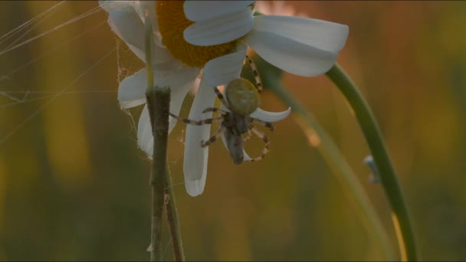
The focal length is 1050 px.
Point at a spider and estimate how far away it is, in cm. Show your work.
Position in the image: (237, 116)
Edge pixels: (233, 162), (248, 57)
Size in the image = √((248 − 233)² + (162 − 57)²) = 106 px
Physical size ≈ 1.4 cm
Distance = focal length × physical size ÷ size in the image = 1050 × 1.4 ÷ 106 = 13.9 cm
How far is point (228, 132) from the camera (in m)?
0.140
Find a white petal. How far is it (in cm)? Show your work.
Position in the image: (195, 139)
Edge pixels: (192, 195), (203, 77)
Size in the image = √((203 − 192)² + (195 − 77)²) = 119 px
Physical size ≈ 1.6 cm
Distance = focal length × physical size ÷ size in the image = 1050 × 1.6 ÷ 119 = 14.1 cm
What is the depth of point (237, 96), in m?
0.130
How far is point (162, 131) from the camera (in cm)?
11.3
